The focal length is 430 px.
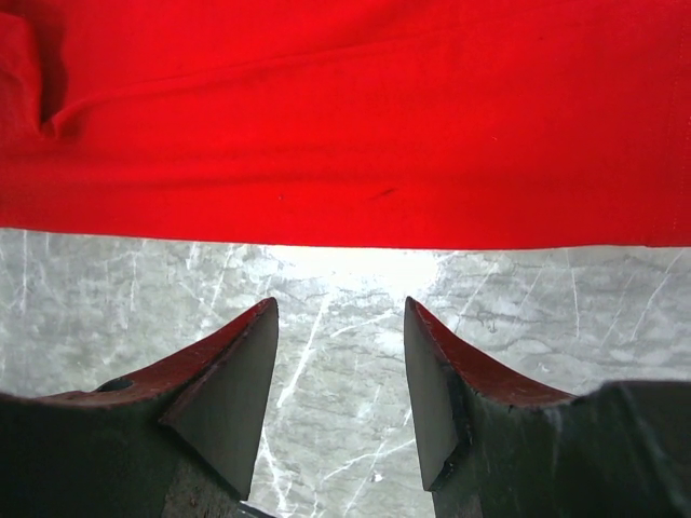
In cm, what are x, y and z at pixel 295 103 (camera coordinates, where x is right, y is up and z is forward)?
(-3.3, 8.6, 23.6)

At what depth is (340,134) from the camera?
0.755 ft

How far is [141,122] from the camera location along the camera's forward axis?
28.0cm

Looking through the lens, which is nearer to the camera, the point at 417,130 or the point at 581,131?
the point at 581,131

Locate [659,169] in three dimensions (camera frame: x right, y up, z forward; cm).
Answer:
(13.0, 3.7, 17.8)

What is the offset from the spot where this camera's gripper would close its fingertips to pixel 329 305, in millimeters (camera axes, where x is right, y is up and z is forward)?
(-10, -12, 115)

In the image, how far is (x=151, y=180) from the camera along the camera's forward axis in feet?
0.94

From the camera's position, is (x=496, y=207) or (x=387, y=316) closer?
(x=496, y=207)

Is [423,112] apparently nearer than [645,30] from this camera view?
No

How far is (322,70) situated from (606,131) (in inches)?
5.53

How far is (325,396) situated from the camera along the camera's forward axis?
0.929 feet

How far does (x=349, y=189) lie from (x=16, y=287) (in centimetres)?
36.8

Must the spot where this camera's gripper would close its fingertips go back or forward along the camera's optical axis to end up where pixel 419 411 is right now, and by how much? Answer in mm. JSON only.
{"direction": "back", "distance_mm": 39}

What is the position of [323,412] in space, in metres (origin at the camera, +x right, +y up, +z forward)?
(-0.021, -0.106, 0.287)

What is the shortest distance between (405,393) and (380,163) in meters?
0.14

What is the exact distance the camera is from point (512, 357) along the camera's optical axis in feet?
0.74

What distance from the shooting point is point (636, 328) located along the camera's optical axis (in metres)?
0.20

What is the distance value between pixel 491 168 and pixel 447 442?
0.16 m

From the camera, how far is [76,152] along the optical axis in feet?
1.01

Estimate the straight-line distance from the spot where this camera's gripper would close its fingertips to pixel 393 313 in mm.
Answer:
104

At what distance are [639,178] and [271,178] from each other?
0.617 feet

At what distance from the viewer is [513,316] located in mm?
220

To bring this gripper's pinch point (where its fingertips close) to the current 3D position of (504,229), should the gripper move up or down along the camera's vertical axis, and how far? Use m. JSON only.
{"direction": "up", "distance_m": 0.032}

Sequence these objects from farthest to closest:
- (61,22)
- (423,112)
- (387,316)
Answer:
(61,22)
(387,316)
(423,112)

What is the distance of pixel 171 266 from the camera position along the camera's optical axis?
0.31 meters

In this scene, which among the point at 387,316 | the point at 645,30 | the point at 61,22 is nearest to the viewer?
the point at 645,30

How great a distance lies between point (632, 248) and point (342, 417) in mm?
196
